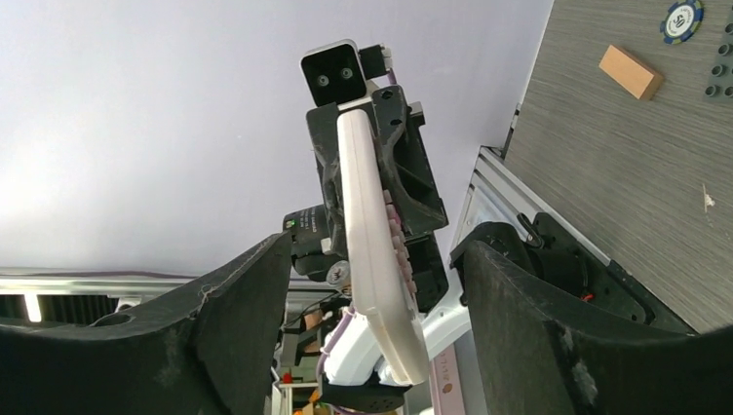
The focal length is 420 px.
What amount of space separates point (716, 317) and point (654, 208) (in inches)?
4.18

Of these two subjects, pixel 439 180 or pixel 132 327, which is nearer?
pixel 132 327

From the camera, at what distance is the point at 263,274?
12.0 cm

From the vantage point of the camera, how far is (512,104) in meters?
0.700

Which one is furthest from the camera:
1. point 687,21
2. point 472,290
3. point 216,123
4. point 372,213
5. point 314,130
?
point 216,123

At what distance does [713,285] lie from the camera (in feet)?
1.073

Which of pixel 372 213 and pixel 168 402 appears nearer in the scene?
pixel 168 402

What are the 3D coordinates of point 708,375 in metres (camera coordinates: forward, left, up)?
(0.042, -0.035, -0.017)

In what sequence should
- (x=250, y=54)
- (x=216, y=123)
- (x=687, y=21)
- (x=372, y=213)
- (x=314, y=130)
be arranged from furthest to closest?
(x=216, y=123) → (x=250, y=54) → (x=687, y=21) → (x=314, y=130) → (x=372, y=213)

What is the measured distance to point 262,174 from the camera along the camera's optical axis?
2.257 feet

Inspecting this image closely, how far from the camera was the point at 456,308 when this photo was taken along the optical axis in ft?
1.484

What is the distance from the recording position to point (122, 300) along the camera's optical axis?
0.727m

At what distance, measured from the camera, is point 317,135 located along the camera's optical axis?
0.864 feet

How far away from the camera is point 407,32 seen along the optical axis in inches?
24.30

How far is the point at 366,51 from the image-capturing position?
0.998 feet

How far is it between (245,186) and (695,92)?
0.596 m

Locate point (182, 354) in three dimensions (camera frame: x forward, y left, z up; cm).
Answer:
(7.2, 3.1, -2.5)

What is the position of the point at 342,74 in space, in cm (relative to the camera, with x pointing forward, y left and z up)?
(30.4, 1.7, 9.6)

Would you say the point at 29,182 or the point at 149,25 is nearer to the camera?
the point at 149,25

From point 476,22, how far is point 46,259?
2.545ft

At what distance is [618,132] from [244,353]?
456 millimetres

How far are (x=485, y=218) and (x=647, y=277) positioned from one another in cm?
31.9

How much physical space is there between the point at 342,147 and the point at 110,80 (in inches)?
20.98
